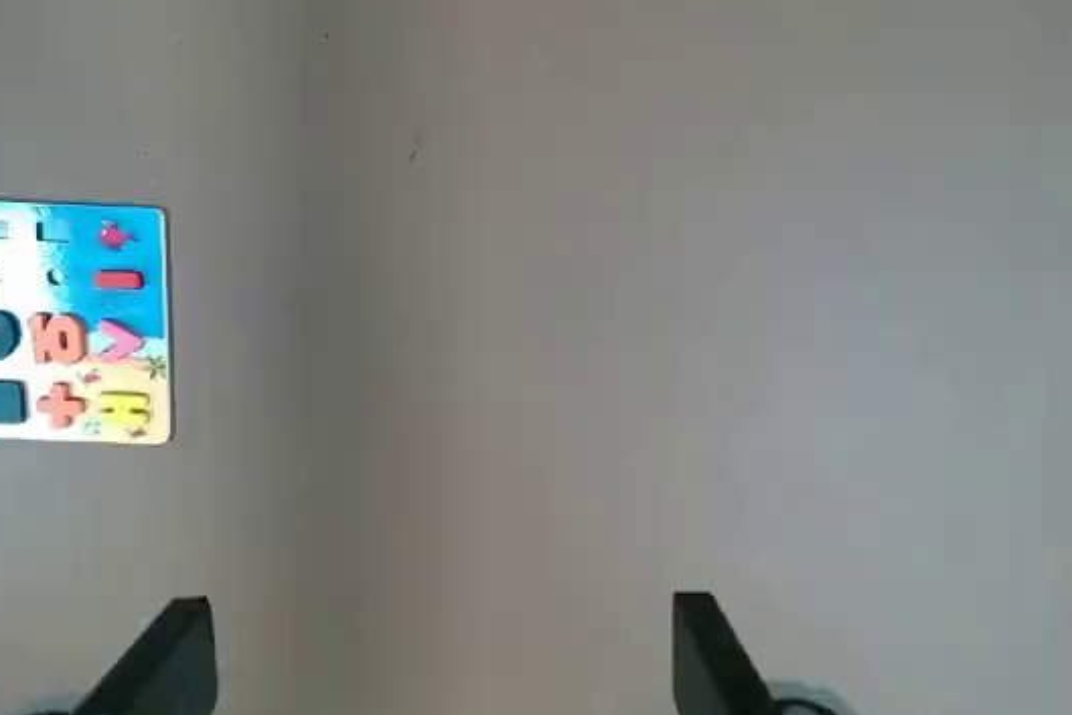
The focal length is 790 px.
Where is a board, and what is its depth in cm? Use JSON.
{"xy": [1, 319], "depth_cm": 57.6}
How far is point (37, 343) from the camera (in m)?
0.58
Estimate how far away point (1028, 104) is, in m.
0.55
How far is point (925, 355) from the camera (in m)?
0.58
